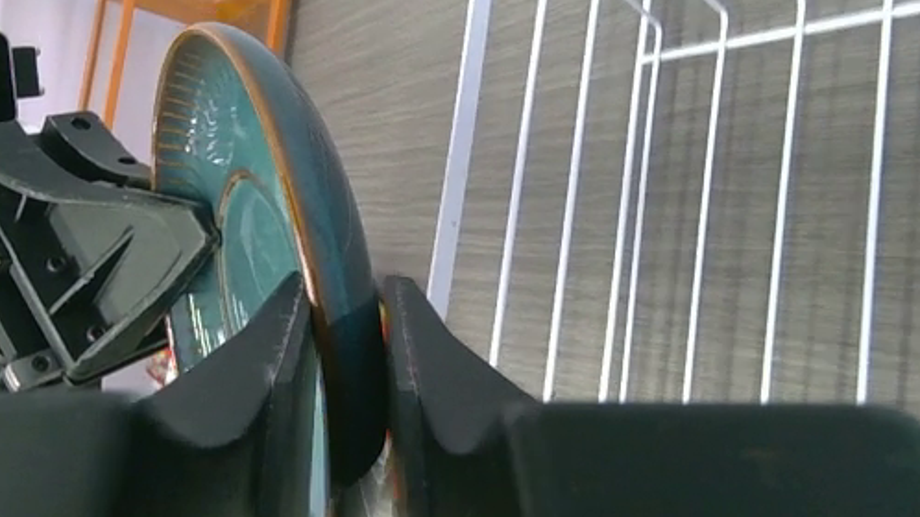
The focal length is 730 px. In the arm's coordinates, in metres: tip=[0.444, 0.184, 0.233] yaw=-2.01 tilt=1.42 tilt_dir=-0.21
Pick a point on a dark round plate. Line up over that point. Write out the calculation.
Dark round plate: at (242, 143)
Going straight down, the gripper lands at: (848, 392)
Error right in the image ≈ -0.045 m
Error up in the image ≈ 0.052 m
Image right, in the arm's axes = (cos(yaw), sin(yaw)) = (cos(-2.01), sin(-2.01)) = (-0.425, -0.905)
Image up, in the arm's axes = (-sin(yaw), cos(yaw)) = (0.905, -0.425)
Move = error right · image right + error up · image up = -0.045 · (-0.425, -0.905) + 0.052 · (0.905, -0.425) = (0.066, 0.019) m
New position = tip + move = (0.444, 0.184) + (0.066, 0.019) = (0.510, 0.203) m
Distance to move = √(0.066² + 0.019²) = 0.069 m
Lined up before moving (within 0.02 m)? 0.069 ≥ 0.02, so no
